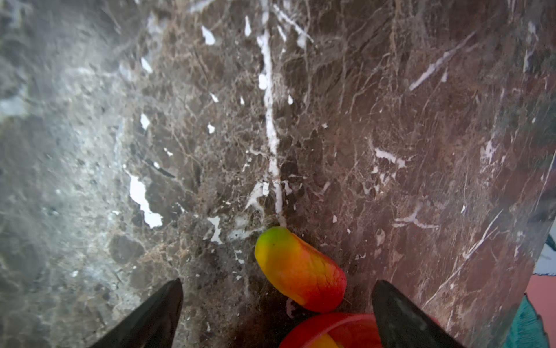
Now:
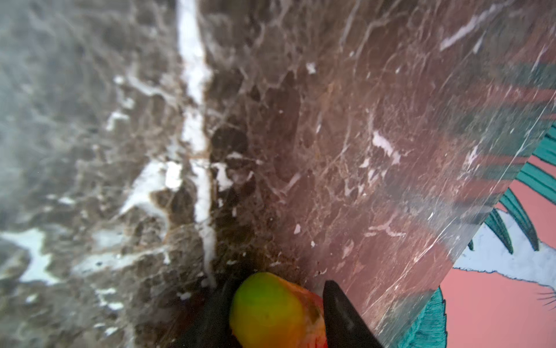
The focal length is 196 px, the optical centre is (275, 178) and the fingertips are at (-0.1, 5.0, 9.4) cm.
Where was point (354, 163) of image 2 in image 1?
[366, 171]
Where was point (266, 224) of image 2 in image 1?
[313, 215]
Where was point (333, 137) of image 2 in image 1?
[346, 157]
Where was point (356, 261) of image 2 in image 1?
[392, 249]
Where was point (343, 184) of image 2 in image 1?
[361, 186]
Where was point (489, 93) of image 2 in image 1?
[478, 100]
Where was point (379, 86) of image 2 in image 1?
[370, 122]
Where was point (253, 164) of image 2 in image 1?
[301, 179]
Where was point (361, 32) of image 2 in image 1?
[349, 100]
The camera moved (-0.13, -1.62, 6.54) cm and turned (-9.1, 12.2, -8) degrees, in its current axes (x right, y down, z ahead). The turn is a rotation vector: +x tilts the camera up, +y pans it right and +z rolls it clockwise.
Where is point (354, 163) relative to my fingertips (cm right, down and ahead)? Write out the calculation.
Same point in image 1: (366, 171)
Lens distortion: small
Without the rotation = (366, 171) rotated by (9.1, -12.2, 8) degrees = (322, 150)
Disparity in x = 322 - 354 = -32 px
Pixels from centre = 322 - 275 = 47 px
Depth = (focal length * move right - pixels from centre * move ahead) / disparity = (196 * (-0.13) - 47 * 6.54) / (-32) = (-25.48 - 307.38) / (-32) = -332.86 / (-32) = 10.4 cm
Right of the camera = (x - centre x) * depth / focal length = (354 - 275) * 10.4 / 196 = 4.2 cm
Down from the camera = (y - centre y) * depth / focal length = (163 - 178) * 10.4 / 196 = -0.8 cm
From the fingertips = (right, down, depth) - fingertips = (4.2, -0.8, 10.4) - (-0.1, 5.0, 9.4) = (4.3, -5.8, 1.0) cm
Between the fingers? no
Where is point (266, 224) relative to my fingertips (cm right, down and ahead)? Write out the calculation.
Same point in image 1: (313, 215)
Lens distortion: small
Without the rotation = (313, 215) rotated by (9.1, -12.2, 8) degrees = (267, 185)
Disparity in y = 185 - 224 = -39 px
Pixels from centre = 185 - 178 = 7 px
Depth = (focal length * move down - pixels from centre * move ahead) / disparity = (196 * (-1.62) - 7 * 6.54) / (-39) = (-317.52 - 45.78) / (-39) = -363.3 / (-39) = 9.3 cm
Right of the camera = (x - centre x) * depth / focal length = (266 - 275) * 9.3 / 196 = -0.4 cm
Down from the camera = (y - centre y) * depth / focal length = (224 - 178) * 9.3 / 196 = 2.2 cm
From the fingertips = (right, down, depth) - fingertips = (-0.4, 2.2, 9.3) - (-0.1, 5.0, 9.4) = (-0.3, -2.8, -0.1) cm
Between the fingers? no
